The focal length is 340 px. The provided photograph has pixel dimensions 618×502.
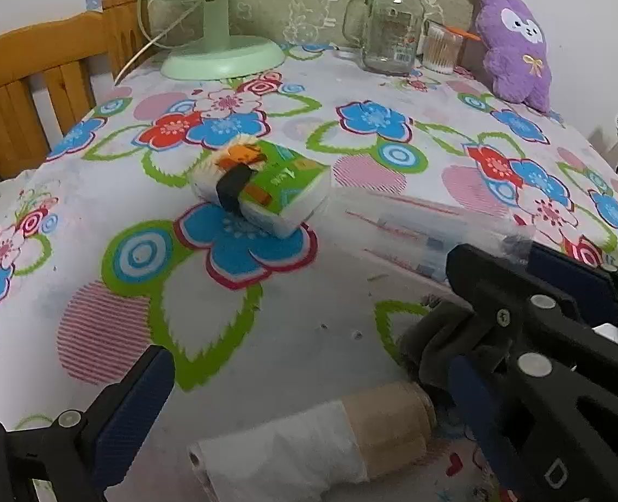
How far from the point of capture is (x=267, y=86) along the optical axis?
1.127 ft

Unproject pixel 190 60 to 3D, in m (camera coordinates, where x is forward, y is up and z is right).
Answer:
(0.357, 0.242, -0.150)

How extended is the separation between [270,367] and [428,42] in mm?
527

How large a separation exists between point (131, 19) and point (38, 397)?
1.759ft

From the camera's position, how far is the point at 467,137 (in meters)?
0.30

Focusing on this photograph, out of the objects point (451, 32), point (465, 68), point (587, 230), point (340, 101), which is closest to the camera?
point (587, 230)

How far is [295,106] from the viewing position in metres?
0.31

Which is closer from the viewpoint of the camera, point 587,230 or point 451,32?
point 587,230

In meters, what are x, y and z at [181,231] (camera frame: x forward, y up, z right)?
(0.189, 0.012, -0.075)

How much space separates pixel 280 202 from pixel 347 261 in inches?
1.91

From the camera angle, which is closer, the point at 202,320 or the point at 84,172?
the point at 202,320

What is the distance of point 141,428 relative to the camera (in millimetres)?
81

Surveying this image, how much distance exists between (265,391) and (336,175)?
15.5cm

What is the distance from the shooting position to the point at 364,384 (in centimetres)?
13.7

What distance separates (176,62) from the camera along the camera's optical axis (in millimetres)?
363

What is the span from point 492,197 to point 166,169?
9.95 inches

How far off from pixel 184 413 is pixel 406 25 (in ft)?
1.50

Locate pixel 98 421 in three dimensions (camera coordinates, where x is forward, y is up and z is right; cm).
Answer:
(6.6, -4.4, -5.5)

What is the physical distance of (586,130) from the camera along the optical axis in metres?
0.59

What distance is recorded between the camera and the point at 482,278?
95mm

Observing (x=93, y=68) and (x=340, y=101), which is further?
(x=93, y=68)

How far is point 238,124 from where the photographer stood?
11.00 inches

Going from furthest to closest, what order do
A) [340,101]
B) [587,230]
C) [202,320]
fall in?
[340,101]
[587,230]
[202,320]
